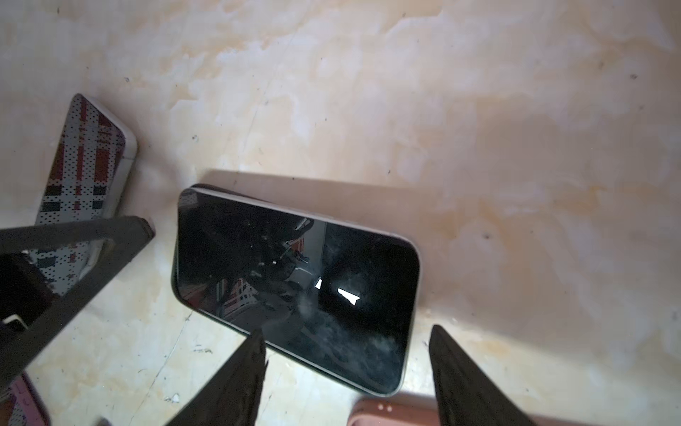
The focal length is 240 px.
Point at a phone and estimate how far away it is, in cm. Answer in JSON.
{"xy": [308, 277], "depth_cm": 12.0}
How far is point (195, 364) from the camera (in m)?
0.164
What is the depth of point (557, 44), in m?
0.102
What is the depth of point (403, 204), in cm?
12.1
